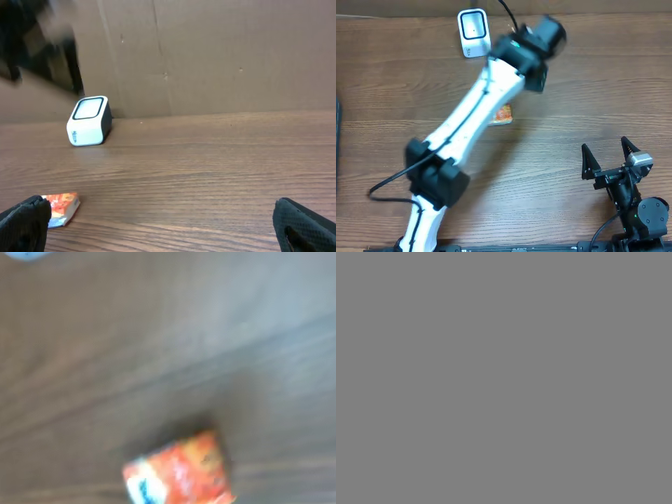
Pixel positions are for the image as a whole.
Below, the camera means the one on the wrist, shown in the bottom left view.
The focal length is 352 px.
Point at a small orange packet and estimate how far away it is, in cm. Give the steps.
Location: (179, 480)
Endpoints: (130, 496), (224, 466)
Apparent size = √((224 - 130)² + (496 - 466)²) = 99 px
Physical size ≈ 7.5 cm
Depth = focal length · physical size / apparent size = 352 · 7.5 / 99 = 26.7 cm
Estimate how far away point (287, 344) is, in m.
0.27
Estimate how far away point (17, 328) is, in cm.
32.2
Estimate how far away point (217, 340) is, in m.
0.28
